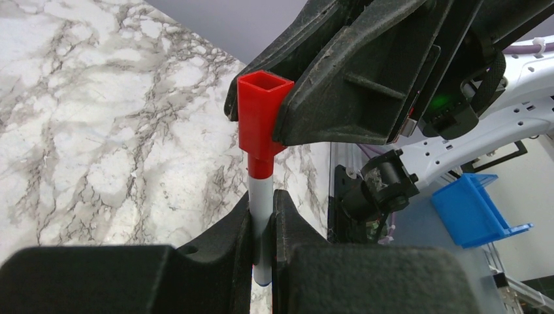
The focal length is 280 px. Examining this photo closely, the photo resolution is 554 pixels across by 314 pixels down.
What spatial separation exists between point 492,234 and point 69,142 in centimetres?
80.6

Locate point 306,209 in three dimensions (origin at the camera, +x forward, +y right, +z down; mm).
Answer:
(489, 47, 84)

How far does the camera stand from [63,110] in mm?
357

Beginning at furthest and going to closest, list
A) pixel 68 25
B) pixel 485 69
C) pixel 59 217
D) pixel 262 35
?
1. pixel 262 35
2. pixel 68 25
3. pixel 59 217
4. pixel 485 69

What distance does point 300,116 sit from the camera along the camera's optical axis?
0.083 metres

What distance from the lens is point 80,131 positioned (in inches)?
13.94

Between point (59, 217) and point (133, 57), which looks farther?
point (133, 57)

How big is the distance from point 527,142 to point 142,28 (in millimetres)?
2630

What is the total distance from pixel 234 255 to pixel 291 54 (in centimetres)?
6.2

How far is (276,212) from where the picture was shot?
0.349ft

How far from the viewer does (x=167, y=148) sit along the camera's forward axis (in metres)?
0.409

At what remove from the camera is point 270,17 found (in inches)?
23.76

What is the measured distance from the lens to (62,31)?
42.3 centimetres

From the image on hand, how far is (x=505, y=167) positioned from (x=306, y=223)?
2669 mm

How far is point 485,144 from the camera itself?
1.234ft

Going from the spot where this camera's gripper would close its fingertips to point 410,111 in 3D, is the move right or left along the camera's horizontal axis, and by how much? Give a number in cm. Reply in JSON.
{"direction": "right", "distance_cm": 7.2}

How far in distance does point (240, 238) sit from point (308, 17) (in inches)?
3.05

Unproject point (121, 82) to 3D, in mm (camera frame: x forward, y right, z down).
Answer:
(430, -241, -119)

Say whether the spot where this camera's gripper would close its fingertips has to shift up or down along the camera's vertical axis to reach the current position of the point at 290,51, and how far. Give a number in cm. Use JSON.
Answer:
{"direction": "up", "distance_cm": 5.3}

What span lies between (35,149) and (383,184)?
458 millimetres

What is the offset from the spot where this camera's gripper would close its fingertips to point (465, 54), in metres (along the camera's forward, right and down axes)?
(0.063, 0.148, -0.099)

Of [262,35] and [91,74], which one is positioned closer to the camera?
[91,74]

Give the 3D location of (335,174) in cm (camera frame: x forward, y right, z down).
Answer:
(58.1, 11.4, 2.8)

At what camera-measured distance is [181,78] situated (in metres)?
0.504

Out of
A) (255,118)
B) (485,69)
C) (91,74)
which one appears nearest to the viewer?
(255,118)

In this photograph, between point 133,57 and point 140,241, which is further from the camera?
point 133,57

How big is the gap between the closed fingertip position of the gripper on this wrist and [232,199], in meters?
0.281
